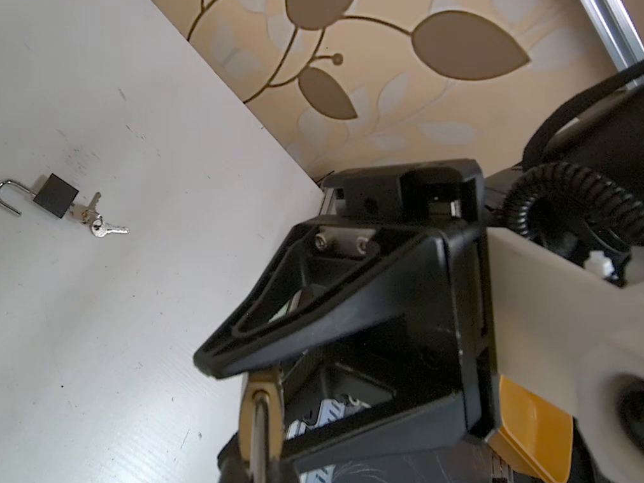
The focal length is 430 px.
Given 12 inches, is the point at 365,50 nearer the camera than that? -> Nope.
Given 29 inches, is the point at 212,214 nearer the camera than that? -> Yep.
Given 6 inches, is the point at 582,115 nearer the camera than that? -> Nope.
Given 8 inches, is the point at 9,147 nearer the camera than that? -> Nope.
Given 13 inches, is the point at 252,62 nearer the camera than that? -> Nope.
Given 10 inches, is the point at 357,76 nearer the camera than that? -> Nope.
